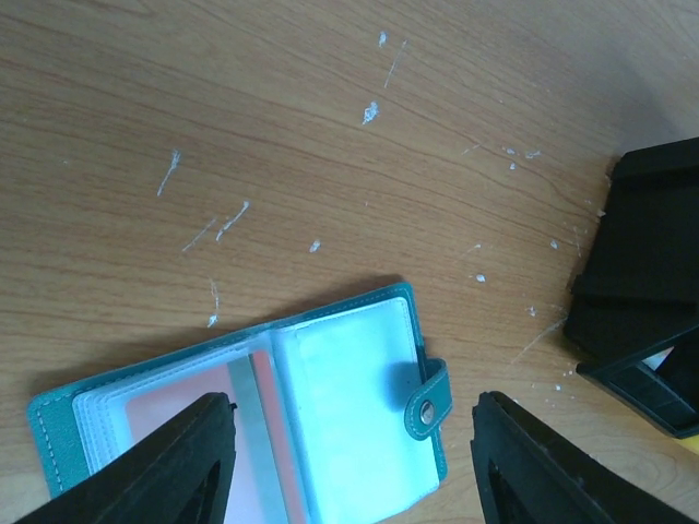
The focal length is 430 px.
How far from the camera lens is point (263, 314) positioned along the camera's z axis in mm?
180

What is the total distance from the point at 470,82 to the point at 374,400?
0.178 meters

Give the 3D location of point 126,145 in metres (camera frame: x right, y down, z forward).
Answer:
(-0.080, -0.043, 0.155)

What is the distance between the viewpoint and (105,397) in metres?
0.137

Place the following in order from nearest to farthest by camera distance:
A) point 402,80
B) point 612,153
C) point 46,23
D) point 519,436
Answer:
point 519,436
point 46,23
point 402,80
point 612,153

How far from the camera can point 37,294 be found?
0.142 metres

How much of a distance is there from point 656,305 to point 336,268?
0.184 metres

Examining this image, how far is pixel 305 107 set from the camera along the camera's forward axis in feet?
0.620

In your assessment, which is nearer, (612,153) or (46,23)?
(46,23)

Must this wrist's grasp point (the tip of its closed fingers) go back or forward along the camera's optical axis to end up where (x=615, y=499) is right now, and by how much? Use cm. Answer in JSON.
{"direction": "back", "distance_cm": 4.1}

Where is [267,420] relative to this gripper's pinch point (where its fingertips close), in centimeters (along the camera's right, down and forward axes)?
(-3.3, 2.8, 7.4)

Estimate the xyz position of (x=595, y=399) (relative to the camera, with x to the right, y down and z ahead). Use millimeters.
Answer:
(173, 94, 293)

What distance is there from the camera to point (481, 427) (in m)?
0.090

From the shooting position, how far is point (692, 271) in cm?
23.0

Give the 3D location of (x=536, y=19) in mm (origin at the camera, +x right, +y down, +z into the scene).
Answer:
(119, -153, 264)

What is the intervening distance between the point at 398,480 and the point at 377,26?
0.704ft

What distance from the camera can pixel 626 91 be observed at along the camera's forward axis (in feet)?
1.023

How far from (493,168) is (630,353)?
12.7 centimetres

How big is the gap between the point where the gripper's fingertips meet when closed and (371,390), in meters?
0.095

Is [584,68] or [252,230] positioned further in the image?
[584,68]

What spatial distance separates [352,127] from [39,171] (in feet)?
0.411

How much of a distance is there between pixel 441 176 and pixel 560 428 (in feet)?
0.603

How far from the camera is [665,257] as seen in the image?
24.7cm

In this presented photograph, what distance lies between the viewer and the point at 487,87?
24.3cm

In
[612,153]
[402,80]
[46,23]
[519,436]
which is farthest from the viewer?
[612,153]

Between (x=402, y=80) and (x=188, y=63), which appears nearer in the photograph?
(x=188, y=63)

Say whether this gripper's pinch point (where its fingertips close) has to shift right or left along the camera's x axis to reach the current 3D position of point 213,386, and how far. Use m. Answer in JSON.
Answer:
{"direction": "left", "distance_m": 0.050}
